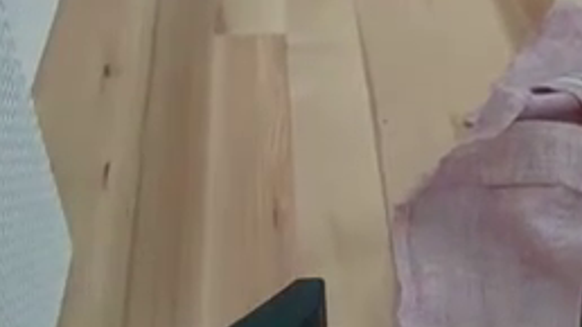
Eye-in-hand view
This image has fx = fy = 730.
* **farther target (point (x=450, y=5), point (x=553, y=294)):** point (x=450, y=5)
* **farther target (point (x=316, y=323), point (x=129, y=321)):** point (x=129, y=321)
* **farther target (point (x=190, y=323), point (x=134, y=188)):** point (x=134, y=188)
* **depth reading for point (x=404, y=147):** 38.8cm
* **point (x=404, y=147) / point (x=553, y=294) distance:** 11.4cm
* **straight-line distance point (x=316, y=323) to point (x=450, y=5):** 40.3cm
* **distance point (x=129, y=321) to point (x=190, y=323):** 2.6cm
